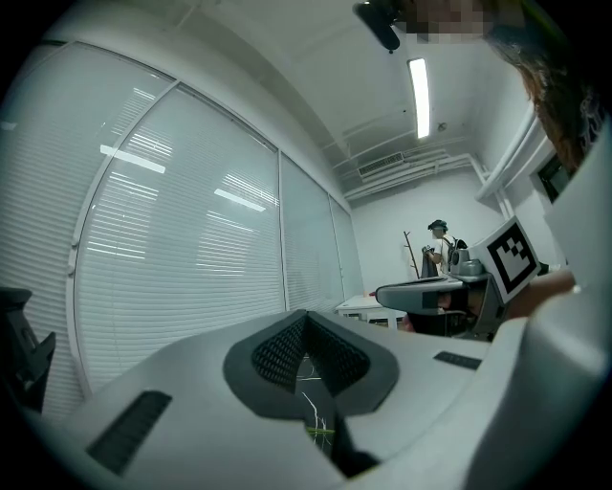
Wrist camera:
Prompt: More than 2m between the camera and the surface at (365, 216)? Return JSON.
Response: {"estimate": true}

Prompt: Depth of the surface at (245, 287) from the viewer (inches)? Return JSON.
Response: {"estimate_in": 29.4}

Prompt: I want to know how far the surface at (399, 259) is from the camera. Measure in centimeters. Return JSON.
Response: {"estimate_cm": 256.7}

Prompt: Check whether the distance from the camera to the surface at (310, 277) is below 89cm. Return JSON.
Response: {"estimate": false}

